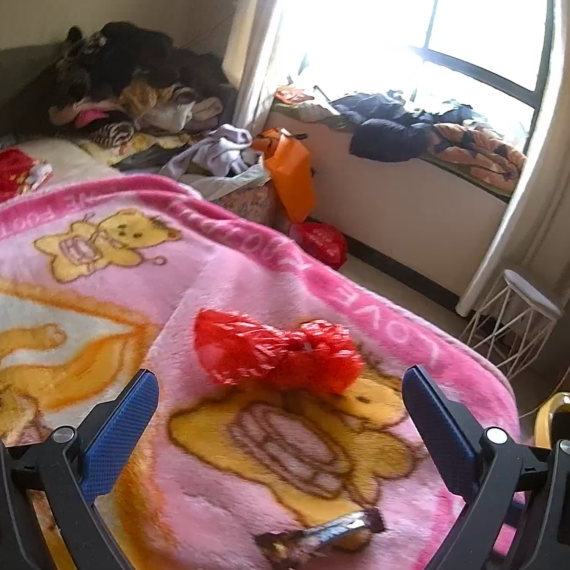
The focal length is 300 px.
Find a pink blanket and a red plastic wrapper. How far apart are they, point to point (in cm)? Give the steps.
Pink blanket: at (22, 318), depth ≈ 22.5 cm
Red plastic wrapper: at (318, 358), depth ≈ 23.9 cm
Offset in the image plane ≈ 29.5 cm
Depth offset = 23.9 − 22.5 = 1.4 cm
Total distance = √(offset in the image plane² + depth offset²) = √(29.5² + 1.4²) = 29.5 cm
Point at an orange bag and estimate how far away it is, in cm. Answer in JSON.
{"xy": [288, 166], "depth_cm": 131.6}
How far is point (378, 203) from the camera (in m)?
1.438
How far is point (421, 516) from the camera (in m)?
0.161
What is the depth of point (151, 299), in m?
0.299
